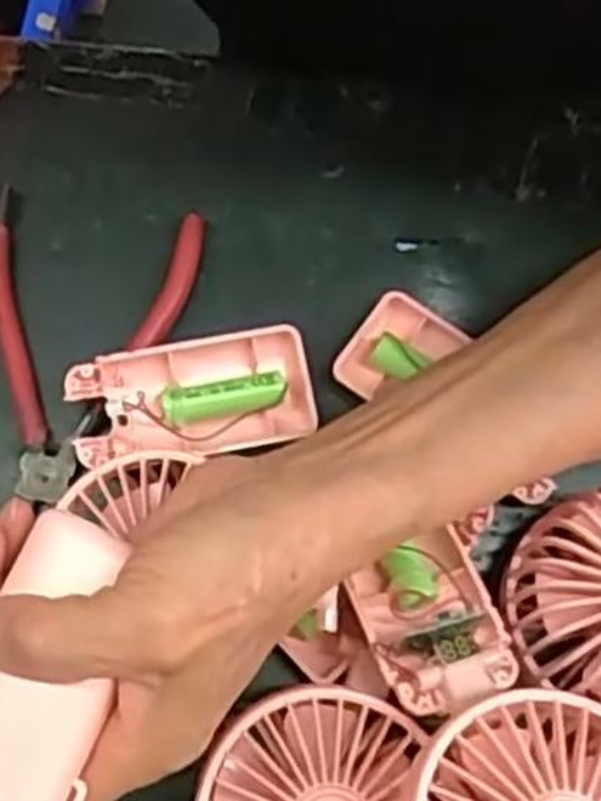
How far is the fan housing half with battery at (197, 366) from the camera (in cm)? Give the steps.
Edges: (63, 398), (305, 356)
True size ≈ 9.8 cm
Size in pixels = sqrt((305 - 63)^2 + (398 - 356)^2) = 246 px
Focal length ≈ 980 px
Distance = focal length * true size / size in pixels = 980 * 9.8 / 246 = 39.0 cm
